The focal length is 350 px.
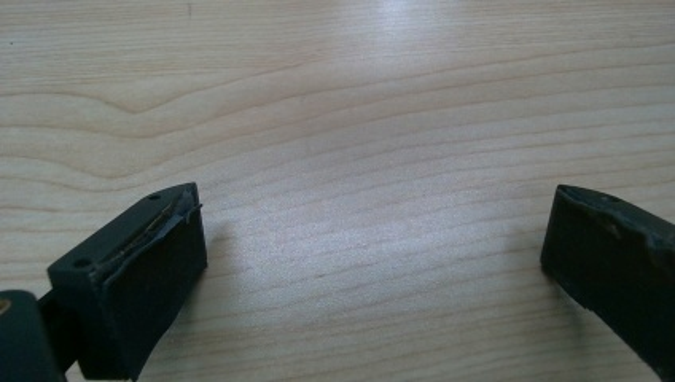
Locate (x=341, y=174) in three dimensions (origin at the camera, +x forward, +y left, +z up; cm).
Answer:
(11.8, -0.1, 0.6)

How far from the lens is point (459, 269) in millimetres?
104

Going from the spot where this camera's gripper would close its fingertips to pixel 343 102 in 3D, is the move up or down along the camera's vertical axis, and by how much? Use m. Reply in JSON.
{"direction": "up", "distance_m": 0.040}

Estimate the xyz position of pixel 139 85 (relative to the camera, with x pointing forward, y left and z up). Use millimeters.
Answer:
(133, 77, 41)

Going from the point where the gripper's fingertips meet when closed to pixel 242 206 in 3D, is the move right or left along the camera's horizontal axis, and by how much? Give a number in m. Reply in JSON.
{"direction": "left", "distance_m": 0.041}

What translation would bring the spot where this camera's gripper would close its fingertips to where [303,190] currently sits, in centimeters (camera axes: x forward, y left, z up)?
(0.2, 2.1, 0.8)

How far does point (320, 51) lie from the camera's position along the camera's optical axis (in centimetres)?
13.9

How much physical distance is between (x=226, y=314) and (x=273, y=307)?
14 millimetres

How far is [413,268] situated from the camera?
10.5 cm

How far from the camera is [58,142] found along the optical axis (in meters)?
0.123

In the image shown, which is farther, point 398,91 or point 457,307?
point 398,91

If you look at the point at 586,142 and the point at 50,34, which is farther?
the point at 50,34

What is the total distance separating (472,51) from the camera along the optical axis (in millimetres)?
138

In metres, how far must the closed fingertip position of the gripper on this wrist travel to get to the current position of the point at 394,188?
0.012

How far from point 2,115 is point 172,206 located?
4.25 inches

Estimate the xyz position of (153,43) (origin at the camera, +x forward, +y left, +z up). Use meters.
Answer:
(0.141, 0.076, 0.061)

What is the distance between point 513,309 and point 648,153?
2.99 inches

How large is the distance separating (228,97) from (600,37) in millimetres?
152

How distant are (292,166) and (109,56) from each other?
92 millimetres

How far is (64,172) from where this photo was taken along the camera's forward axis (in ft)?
0.386

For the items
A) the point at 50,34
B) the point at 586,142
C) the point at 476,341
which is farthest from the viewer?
the point at 50,34

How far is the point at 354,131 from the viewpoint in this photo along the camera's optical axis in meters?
0.125

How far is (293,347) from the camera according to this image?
9.7 centimetres

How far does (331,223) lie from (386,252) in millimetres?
19

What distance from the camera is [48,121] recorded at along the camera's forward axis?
12.7 centimetres

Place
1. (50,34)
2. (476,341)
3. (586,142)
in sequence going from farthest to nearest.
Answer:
(50,34), (586,142), (476,341)

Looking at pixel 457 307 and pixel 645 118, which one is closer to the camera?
pixel 457 307
